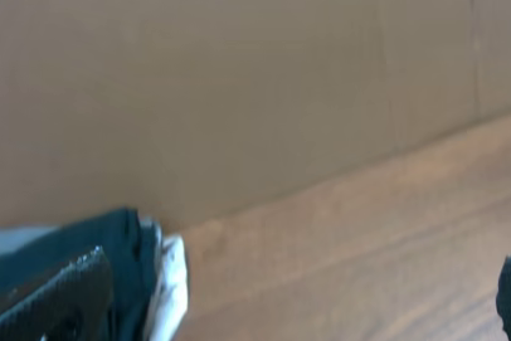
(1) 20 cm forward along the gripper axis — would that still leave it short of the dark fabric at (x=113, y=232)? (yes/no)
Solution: Yes.
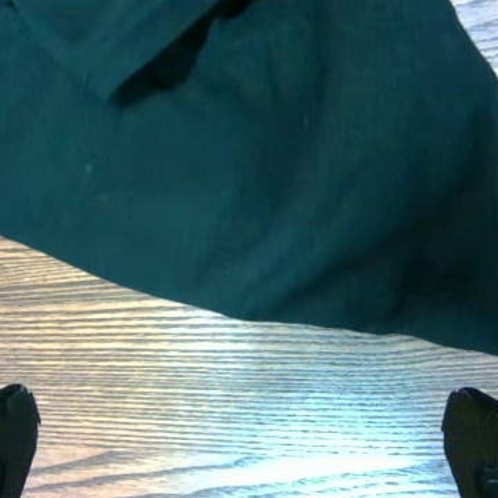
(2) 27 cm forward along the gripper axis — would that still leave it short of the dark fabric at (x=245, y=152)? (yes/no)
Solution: No.
